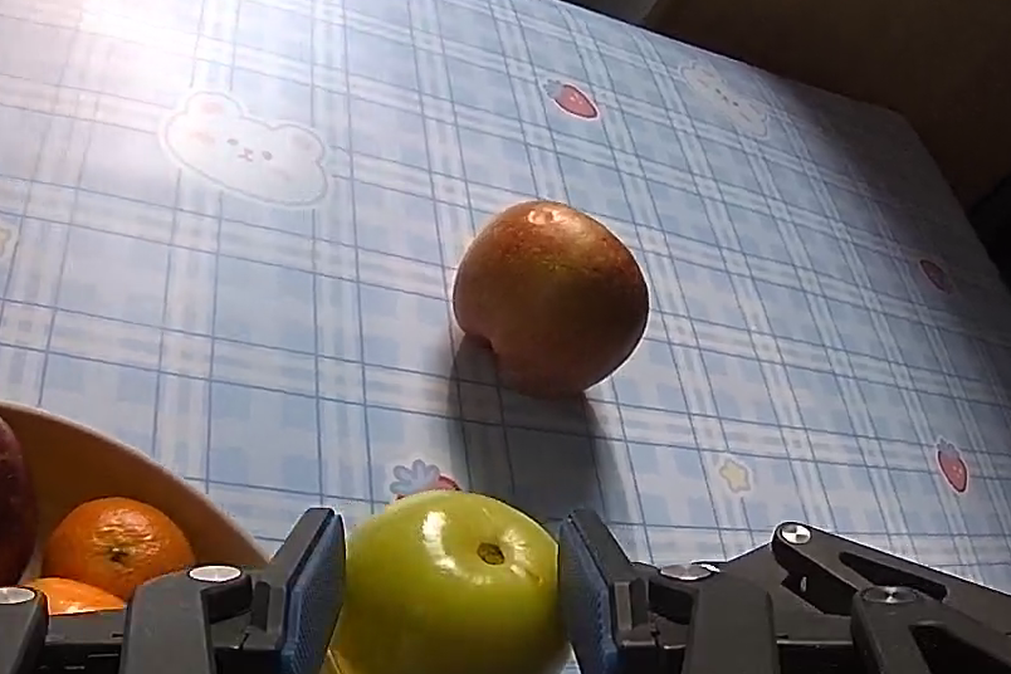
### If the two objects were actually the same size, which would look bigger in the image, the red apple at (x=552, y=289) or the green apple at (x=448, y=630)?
The green apple.

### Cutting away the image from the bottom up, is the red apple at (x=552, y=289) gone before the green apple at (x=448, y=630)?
No.

